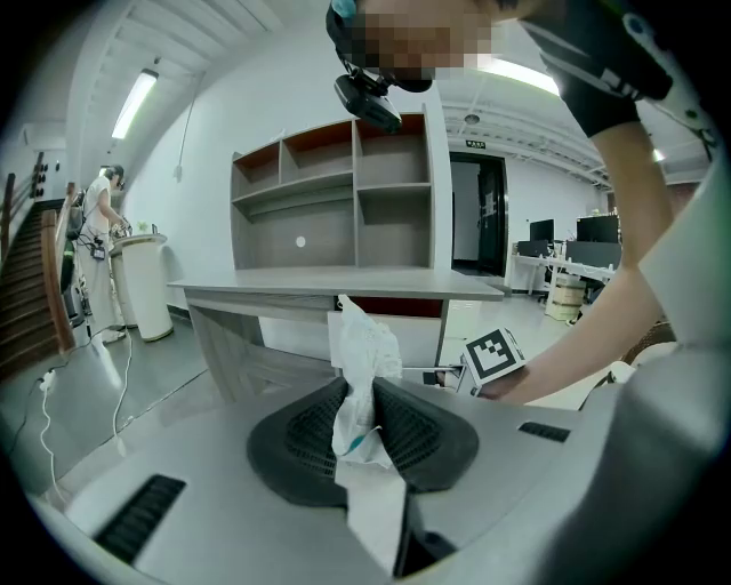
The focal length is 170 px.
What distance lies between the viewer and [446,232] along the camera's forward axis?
25.06 inches

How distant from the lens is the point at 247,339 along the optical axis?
795mm

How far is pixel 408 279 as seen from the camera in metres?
0.367

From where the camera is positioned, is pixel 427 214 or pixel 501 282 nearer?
pixel 427 214

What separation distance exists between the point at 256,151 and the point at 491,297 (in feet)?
3.363

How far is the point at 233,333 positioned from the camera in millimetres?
720

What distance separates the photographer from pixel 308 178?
0.567m

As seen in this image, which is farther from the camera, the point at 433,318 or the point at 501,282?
the point at 501,282

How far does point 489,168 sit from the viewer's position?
286.2 centimetres

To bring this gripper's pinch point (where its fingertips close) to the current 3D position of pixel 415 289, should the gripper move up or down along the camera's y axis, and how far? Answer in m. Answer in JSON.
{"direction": "up", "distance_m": 0.056}

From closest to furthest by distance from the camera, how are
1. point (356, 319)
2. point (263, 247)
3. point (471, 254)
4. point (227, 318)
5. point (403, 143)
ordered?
point (356, 319), point (403, 143), point (227, 318), point (263, 247), point (471, 254)

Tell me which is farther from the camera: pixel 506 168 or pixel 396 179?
pixel 506 168

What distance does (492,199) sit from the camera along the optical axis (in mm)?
3007

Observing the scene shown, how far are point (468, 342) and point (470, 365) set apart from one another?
32mm

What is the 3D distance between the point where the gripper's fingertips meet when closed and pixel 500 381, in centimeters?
18.8

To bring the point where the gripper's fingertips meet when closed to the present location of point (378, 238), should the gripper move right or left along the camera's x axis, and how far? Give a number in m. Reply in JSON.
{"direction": "right", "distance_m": 0.050}

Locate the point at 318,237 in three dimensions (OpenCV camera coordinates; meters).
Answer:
(-0.215, -0.251, 0.756)

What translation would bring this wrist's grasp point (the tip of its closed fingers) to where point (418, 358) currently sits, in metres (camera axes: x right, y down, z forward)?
(0.099, 0.080, 0.210)

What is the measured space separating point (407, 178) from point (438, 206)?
167 mm

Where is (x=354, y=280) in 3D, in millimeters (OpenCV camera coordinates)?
(-21, -23, 362)

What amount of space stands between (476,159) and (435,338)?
4.509 meters

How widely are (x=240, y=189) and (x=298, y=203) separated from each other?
14.20 inches

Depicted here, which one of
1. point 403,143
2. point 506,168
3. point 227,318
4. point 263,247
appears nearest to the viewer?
point 403,143

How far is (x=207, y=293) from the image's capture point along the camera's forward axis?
1.390 feet

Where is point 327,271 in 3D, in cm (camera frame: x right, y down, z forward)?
(-12.2, -6.5, 54.5)

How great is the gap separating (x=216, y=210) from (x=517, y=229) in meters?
4.502

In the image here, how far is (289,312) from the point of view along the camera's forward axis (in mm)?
378
